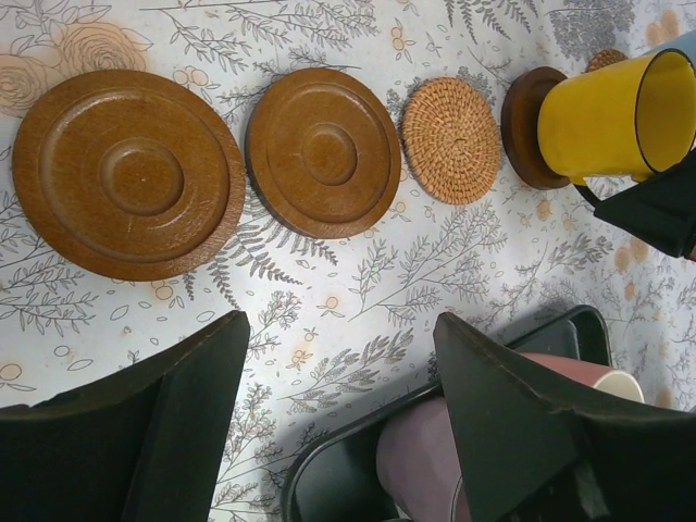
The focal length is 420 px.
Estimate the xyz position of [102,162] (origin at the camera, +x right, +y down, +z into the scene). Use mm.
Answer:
(-126, -53, 213)

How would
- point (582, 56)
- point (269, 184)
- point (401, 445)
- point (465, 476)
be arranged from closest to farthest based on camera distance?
point (465, 476) < point (269, 184) < point (401, 445) < point (582, 56)

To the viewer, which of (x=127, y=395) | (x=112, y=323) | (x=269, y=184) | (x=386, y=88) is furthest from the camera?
(x=386, y=88)

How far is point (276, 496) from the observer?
0.890 ft

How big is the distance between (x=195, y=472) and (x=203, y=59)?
0.23 metres

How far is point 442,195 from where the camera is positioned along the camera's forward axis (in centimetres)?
32.4

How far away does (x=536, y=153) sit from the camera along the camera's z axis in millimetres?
371

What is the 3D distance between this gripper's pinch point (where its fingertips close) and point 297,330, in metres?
0.13

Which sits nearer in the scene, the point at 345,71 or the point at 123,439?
the point at 123,439

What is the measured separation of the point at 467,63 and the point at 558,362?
24.4cm

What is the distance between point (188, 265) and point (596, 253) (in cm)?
40.1

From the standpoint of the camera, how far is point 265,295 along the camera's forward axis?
0.27 m

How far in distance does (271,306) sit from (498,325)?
207 mm

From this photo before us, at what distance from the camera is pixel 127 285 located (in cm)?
22.7

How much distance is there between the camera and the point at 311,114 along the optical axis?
268 mm

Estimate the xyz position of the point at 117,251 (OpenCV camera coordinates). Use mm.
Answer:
(-119, -8, 215)

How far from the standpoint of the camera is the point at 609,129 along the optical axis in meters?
0.30

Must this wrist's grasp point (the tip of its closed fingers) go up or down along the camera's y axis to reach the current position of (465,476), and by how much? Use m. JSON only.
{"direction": "down", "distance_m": 0.037}

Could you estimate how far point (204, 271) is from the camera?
247 millimetres

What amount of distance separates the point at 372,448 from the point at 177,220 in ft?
0.67

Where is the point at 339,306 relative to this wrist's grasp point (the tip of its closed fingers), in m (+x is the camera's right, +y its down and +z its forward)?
(-0.004, 0.008, 0.142)

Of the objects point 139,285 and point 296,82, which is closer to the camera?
point 139,285

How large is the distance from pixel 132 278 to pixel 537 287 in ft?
1.10

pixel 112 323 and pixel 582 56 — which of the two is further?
pixel 582 56

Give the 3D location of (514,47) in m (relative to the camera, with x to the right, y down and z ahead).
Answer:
(0.145, -0.194, 0.370)

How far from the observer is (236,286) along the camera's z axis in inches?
10.07

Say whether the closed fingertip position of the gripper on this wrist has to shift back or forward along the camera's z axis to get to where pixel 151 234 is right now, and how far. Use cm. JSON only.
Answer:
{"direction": "forward", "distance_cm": 7.4}
